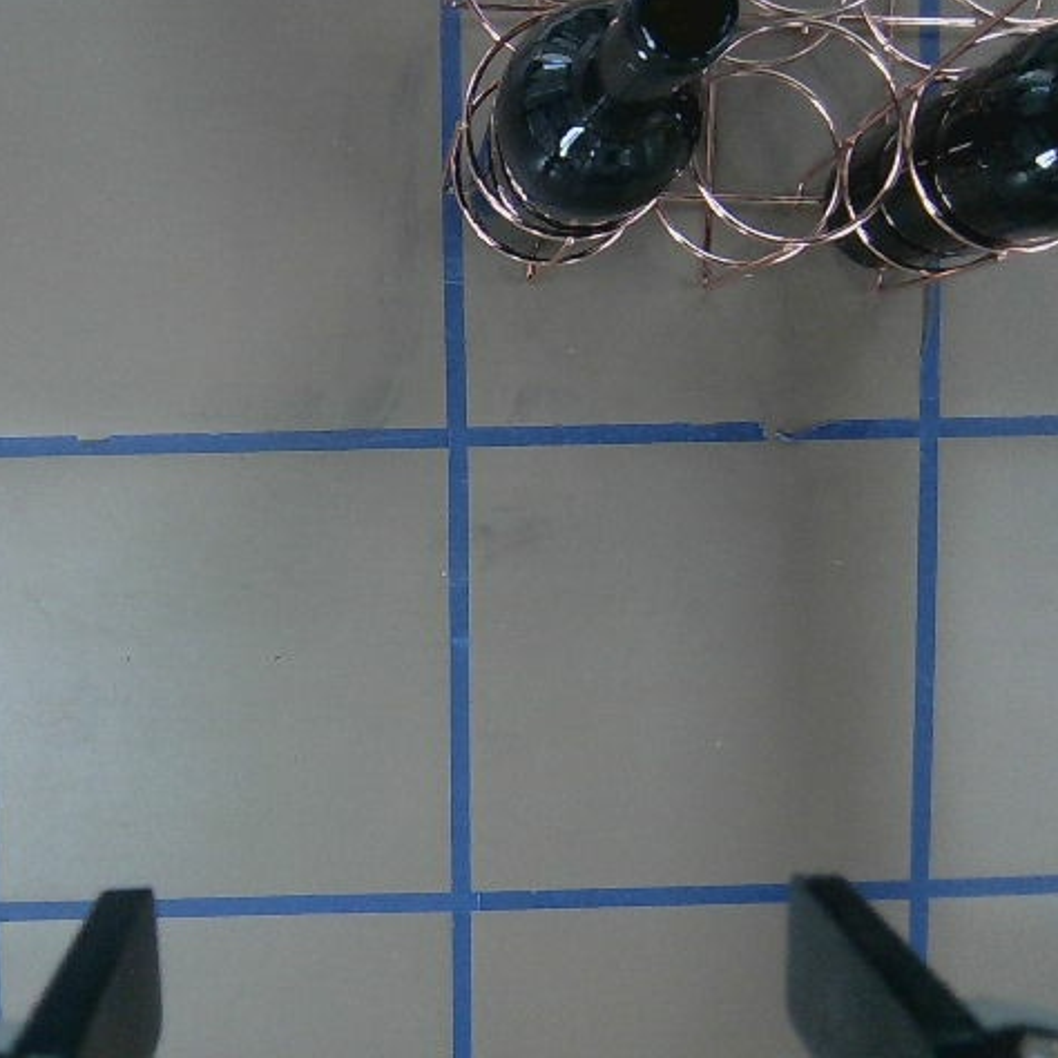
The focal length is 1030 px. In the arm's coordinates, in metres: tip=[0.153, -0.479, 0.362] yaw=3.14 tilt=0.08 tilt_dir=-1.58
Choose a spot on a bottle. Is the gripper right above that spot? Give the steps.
Bottle: pixel (1005, 137)
Going straight down, the gripper lands at: (415, 627)
Offset right in the image: about 0.205 m
Offset up in the image: about 0.187 m
Image right, in the arm's axes = (cos(yaw), sin(yaw)) = (cos(3.14), sin(3.14)) = (-1.000, 0.002)
Image up, in the arm's axes = (-sin(yaw), cos(yaw)) = (-0.002, -1.000)
Move = offset right * image right + offset up * image up = 0.205 * (-1.000, 0.002) + 0.187 * (-0.002, -1.000) = (-0.205, -0.187) m
Target = tip + move = (0.153, -0.479) + (-0.205, -0.187) = (-0.052, -0.666) m
Length of the move = sqrt((-0.205)^2 + (-0.187)^2) = 0.277 m
Lined up (within 0.02 m)? 0.277 >= 0.02, so no
